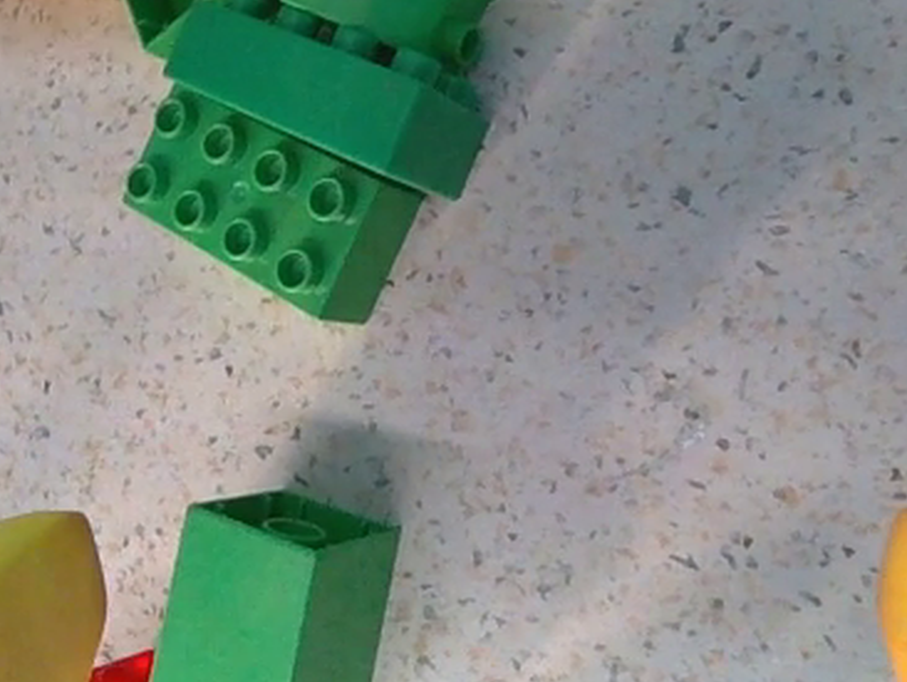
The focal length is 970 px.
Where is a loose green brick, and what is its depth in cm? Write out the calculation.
Pixel: (273, 626)
Opposite edges: (167, 606), (377, 654)
Span in the image = √((377 - 167)² + (654 - 606)²) = 215 px
True span ≈ 4.3 cm
Depth = focal length · true span / span in the image = 970 · 4.3 / 215 = 19.4 cm
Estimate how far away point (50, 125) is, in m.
0.269
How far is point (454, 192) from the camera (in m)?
0.207
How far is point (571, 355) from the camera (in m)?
0.194
